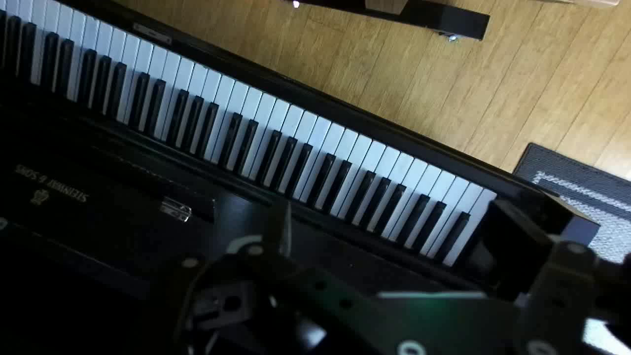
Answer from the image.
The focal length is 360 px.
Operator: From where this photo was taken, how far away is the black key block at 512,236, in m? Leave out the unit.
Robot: 0.138
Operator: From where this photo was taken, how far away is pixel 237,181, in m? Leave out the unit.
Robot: 0.595
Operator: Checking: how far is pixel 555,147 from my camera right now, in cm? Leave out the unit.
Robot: 119.9
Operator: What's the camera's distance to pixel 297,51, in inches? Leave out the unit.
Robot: 51.2
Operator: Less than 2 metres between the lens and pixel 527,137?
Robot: yes
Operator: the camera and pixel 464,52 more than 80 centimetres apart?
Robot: yes
